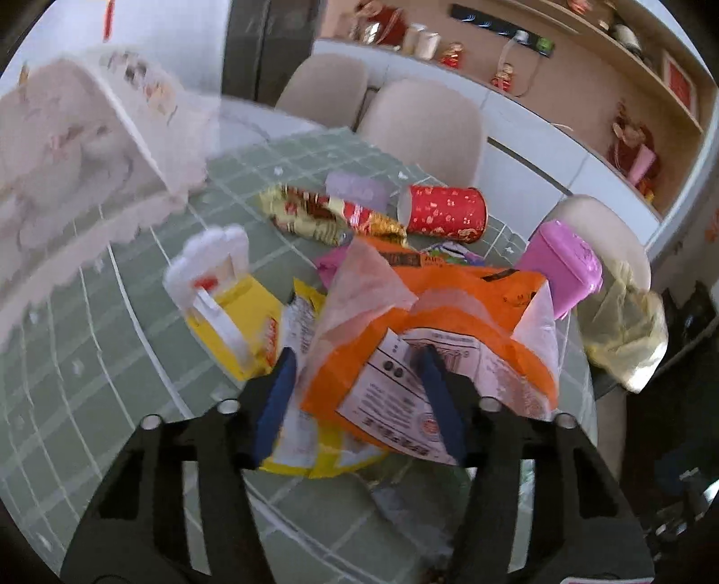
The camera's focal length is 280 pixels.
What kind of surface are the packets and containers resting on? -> They are resting on a table with a green covering patterned with pale crossing lines.
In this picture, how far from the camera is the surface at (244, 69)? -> 1.190 m
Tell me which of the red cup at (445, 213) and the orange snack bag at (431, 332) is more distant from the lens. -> The red cup
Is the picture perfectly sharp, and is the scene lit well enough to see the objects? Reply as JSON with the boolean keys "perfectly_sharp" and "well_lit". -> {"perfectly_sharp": false, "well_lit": true}
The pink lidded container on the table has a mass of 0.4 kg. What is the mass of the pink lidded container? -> The pink lidded container has a mass of 0.4 kg.
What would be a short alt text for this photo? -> Robot gripper over a cluttered dining table
